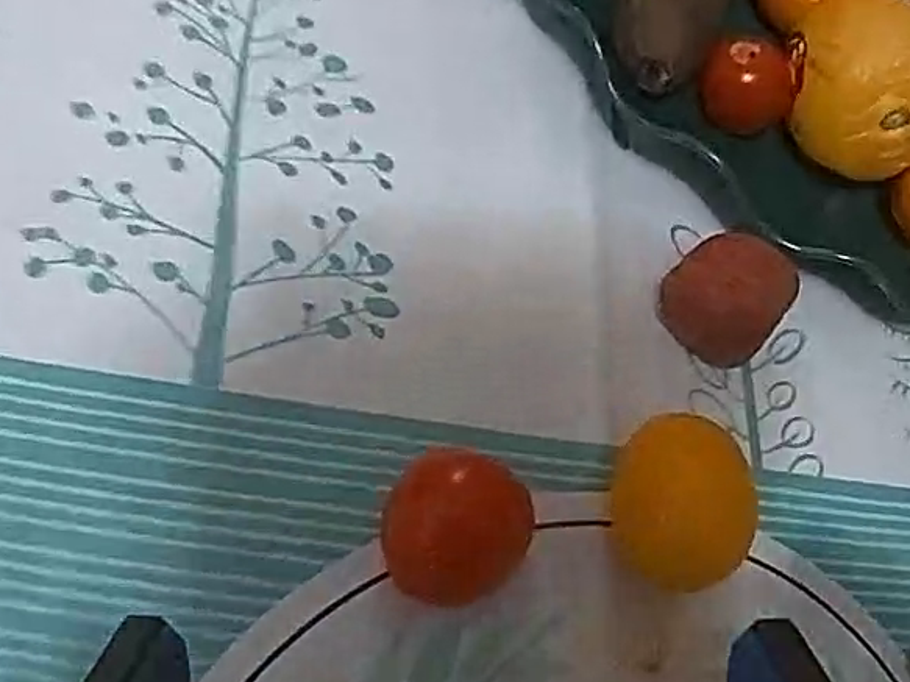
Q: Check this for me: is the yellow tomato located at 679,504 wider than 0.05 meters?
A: no
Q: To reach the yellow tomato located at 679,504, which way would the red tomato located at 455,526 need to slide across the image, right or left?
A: right
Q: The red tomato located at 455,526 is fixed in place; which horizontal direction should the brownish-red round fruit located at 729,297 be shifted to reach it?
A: left
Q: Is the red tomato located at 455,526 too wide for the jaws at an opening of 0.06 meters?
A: no
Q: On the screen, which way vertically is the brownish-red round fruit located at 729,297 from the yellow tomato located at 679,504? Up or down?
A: up
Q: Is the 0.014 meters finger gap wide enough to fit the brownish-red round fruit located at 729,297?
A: no
